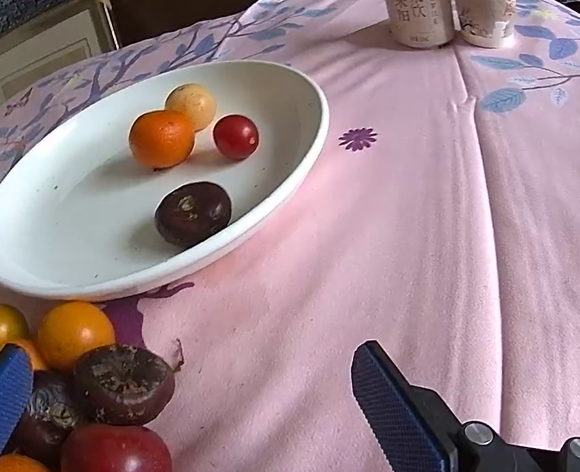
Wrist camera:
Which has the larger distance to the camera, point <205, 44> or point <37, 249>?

point <205, 44>

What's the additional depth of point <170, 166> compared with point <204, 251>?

10.0 cm

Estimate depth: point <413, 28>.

33.5 cm

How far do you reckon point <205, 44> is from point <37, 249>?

33.7 cm

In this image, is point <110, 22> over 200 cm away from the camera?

no

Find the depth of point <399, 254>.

19.6 cm

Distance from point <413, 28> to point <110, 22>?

102.4 cm

